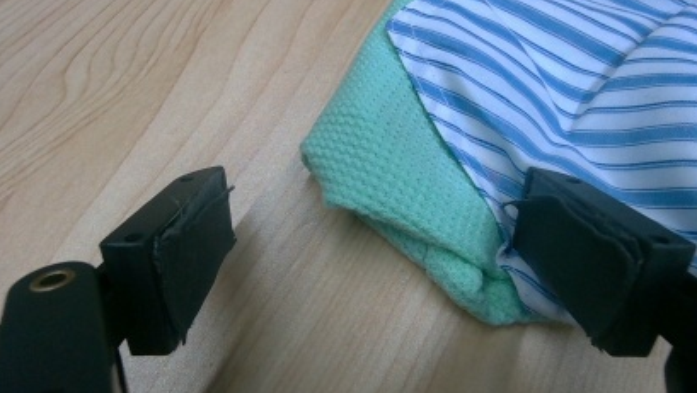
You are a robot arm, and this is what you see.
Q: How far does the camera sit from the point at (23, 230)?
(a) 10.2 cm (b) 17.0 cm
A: (a)
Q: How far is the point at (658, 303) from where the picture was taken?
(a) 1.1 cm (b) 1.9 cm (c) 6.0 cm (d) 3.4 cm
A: (c)
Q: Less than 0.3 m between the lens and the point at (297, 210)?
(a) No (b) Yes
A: (b)
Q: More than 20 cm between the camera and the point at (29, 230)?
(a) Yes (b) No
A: (b)
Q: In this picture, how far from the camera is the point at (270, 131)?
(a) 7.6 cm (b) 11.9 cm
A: (b)
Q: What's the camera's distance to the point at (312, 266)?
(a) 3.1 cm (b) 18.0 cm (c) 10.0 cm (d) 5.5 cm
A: (c)
